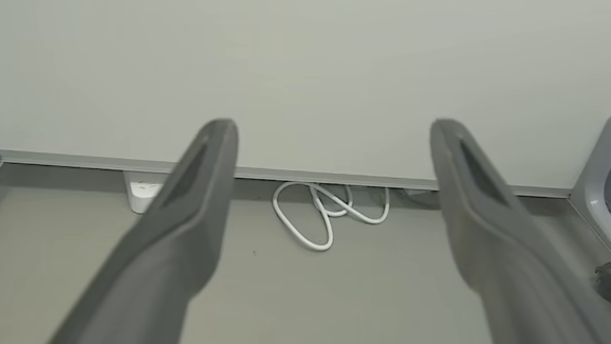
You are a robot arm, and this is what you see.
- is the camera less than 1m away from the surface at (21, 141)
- Yep
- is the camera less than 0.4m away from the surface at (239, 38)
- Nope
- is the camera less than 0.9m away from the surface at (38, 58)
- Yep
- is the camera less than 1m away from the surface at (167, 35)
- Yep
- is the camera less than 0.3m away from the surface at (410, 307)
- Nope
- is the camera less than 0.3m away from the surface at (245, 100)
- Nope
